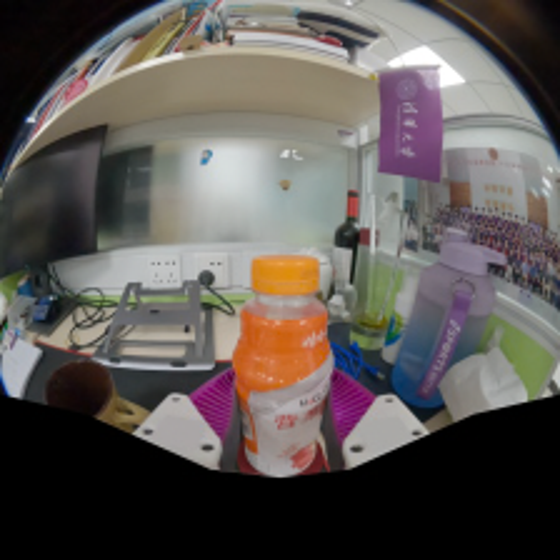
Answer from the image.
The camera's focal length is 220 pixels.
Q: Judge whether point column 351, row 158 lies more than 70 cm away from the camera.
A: no
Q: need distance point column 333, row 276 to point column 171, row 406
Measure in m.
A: Approximately 0.451 m.
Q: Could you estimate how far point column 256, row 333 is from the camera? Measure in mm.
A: About 96 mm from the camera.
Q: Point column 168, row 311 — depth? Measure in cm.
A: 35.6 cm from the camera.
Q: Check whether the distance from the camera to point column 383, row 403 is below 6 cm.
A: no
